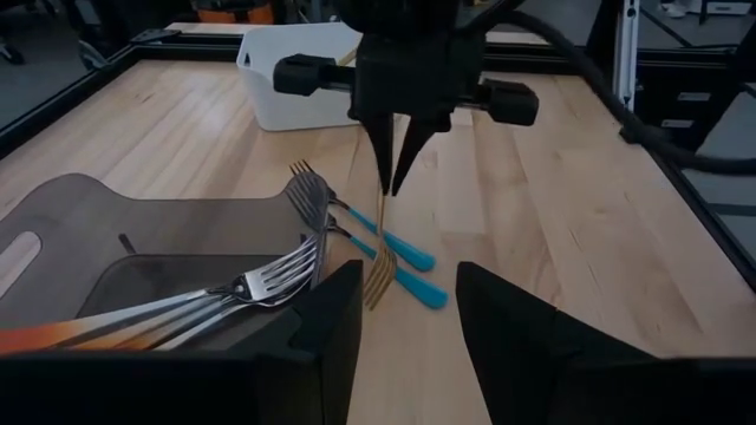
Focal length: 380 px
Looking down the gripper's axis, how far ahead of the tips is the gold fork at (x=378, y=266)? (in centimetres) That'd be 18.0 centimetres.
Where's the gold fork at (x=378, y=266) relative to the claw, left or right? Left for the gold fork at (x=378, y=266).
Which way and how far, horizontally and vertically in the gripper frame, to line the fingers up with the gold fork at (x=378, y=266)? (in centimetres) Move the gripper 1.2 centimetres left and 8.7 centimetres down.
